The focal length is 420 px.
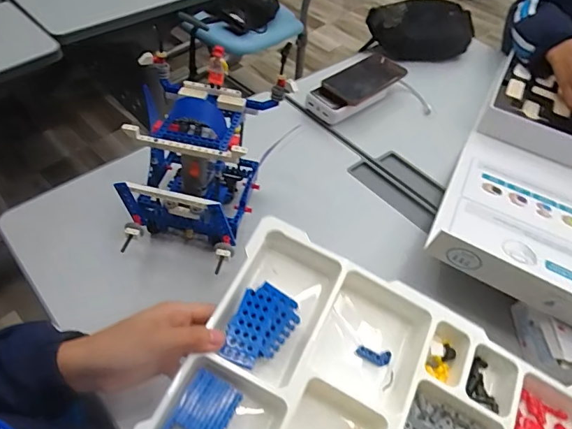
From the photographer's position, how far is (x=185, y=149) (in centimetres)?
45.0

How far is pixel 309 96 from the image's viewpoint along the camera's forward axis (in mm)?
707

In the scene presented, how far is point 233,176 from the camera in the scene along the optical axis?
59.2cm

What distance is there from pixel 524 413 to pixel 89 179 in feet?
1.894

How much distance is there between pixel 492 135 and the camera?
2.408ft

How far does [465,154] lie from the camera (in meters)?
0.695

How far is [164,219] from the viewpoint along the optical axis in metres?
0.517

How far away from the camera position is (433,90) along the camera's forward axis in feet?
2.665

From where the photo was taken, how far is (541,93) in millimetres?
781

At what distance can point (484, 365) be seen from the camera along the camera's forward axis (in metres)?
0.430

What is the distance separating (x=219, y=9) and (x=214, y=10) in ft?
0.148

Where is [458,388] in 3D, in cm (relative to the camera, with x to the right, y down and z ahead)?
(15.1, 15.5, 38.5)

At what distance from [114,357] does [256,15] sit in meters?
1.485

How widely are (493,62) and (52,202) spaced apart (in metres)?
0.858

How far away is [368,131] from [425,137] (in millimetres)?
108

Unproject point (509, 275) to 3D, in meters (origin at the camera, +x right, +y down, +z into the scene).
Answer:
(0.230, 0.064, 0.463)

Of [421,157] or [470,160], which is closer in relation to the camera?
[470,160]

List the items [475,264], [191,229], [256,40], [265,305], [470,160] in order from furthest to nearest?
[256,40], [470,160], [191,229], [475,264], [265,305]

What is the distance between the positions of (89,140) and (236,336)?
1.334 metres

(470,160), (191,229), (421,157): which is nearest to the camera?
(191,229)

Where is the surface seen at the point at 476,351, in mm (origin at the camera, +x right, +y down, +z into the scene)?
(176, 128, 410)

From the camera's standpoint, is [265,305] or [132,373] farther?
[265,305]
